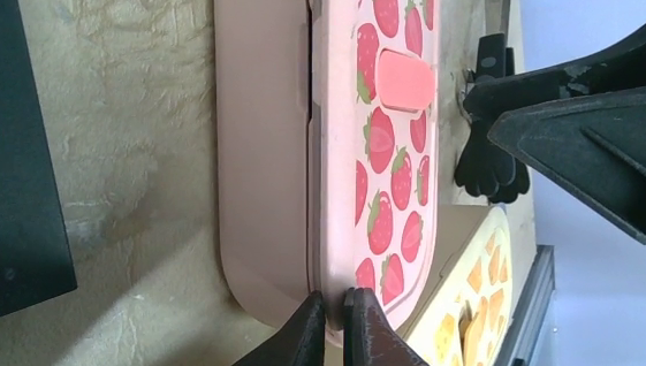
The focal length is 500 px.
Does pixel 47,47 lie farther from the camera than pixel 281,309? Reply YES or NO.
NO
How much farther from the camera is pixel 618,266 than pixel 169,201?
18.7 inches
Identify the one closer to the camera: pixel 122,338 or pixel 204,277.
pixel 122,338
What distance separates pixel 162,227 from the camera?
6.4 inches
